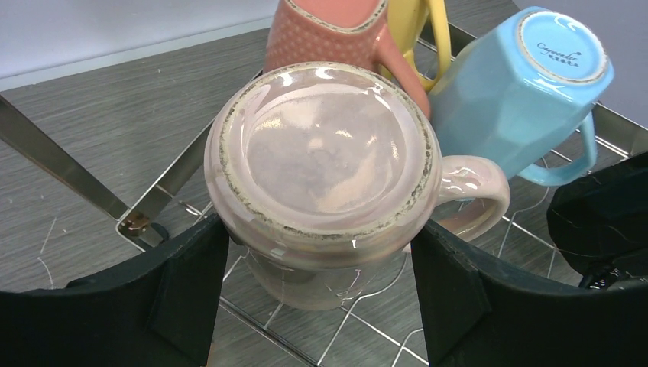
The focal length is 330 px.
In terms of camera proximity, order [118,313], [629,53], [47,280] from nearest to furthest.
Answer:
[118,313] < [47,280] < [629,53]

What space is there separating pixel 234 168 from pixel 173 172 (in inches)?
4.67

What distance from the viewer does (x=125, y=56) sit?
31.9 cm

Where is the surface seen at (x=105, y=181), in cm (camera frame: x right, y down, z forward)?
(-17.8, -0.3, 26.6)

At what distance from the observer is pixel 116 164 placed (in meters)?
0.274

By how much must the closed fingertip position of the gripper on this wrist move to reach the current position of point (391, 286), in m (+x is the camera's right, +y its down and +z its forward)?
(0.057, 0.062, 0.114)

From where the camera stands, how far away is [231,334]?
236 mm

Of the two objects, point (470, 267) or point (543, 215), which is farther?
point (543, 215)

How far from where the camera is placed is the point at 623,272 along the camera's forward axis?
0.670 feet

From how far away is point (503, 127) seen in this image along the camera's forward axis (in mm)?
169

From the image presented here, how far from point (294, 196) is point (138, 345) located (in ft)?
0.184

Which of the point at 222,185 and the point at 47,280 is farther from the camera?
the point at 47,280

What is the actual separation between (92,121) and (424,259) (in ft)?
0.989

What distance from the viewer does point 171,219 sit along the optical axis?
0.262 metres

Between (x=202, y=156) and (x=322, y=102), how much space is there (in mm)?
138

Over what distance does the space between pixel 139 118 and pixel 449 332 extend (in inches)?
11.78

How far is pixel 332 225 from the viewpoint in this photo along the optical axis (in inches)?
3.91

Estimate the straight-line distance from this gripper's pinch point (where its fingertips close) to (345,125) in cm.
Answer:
5.1

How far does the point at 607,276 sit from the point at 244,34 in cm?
37.0

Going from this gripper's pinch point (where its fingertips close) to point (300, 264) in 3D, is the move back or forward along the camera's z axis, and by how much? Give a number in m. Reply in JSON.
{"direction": "back", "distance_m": 0.049}

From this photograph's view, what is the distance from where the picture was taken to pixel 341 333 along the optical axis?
24.6 centimetres

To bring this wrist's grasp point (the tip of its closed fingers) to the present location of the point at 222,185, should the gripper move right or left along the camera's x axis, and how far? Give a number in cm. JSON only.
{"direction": "left", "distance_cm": 2.9}

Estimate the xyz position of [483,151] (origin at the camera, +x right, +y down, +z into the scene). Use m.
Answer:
(0.091, -0.020, 0.187)

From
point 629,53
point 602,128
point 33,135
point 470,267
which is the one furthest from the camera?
point 629,53

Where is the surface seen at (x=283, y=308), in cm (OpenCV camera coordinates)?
(-3.1, 9.2, 24.7)

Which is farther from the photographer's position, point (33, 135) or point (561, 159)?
point (561, 159)

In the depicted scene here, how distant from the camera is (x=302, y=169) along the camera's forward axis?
0.363ft
